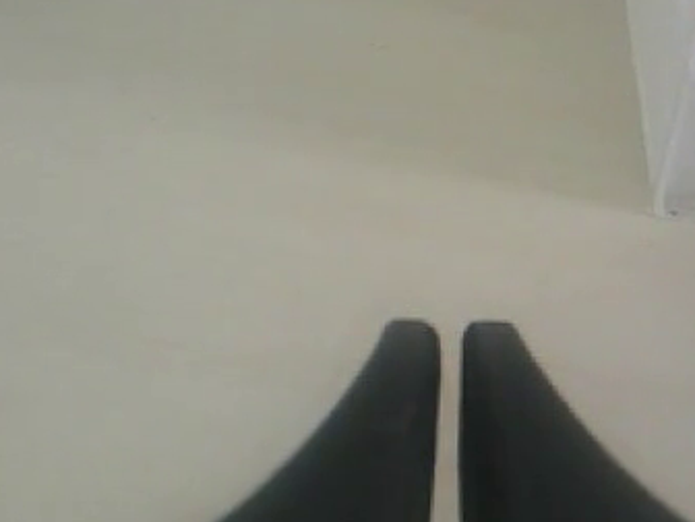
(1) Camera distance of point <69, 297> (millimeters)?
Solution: 414 mm, roughly.
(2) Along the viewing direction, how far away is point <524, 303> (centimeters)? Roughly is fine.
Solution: Looks like 41 cm.
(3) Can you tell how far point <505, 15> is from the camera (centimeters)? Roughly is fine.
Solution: Its depth is about 61 cm.
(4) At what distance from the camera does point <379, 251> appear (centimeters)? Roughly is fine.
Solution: It's 44 cm away.
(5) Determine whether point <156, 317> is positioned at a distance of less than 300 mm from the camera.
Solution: No.
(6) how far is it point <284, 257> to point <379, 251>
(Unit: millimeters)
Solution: Best guess: 40 mm.
